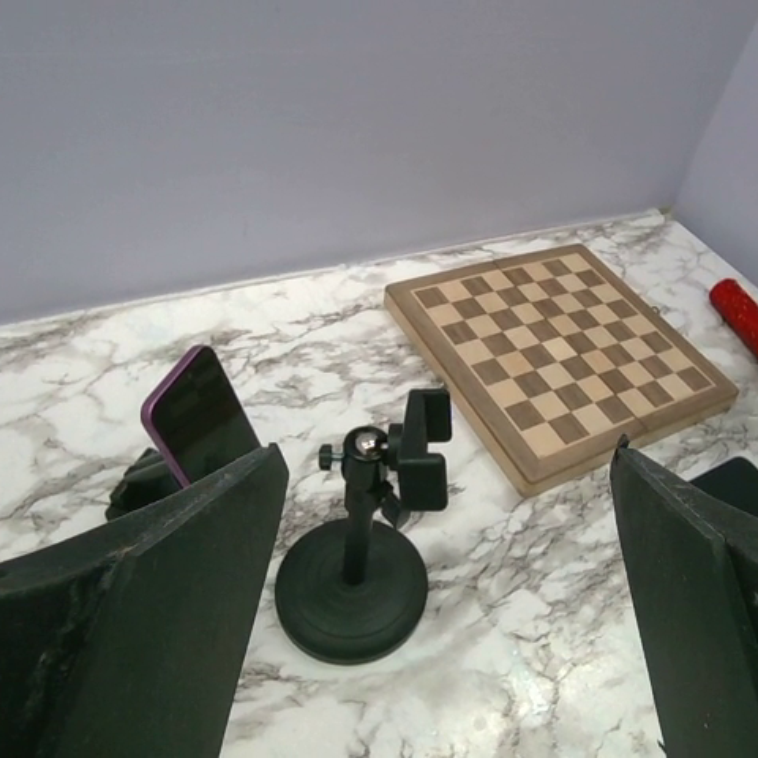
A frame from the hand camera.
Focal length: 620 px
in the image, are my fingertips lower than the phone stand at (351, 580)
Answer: No.
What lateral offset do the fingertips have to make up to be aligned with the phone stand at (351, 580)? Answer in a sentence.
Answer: Seen from the wrist camera, the phone stand at (351, 580) is offset from the fingertips by 8.2 cm left.
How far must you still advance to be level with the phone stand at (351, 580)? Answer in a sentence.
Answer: The along-axis distance from the fingertips to the phone stand at (351, 580) works out to 9.7 cm.
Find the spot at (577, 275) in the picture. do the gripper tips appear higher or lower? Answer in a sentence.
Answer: In the picture, the gripper tips appear lower than the spot at (577, 275).
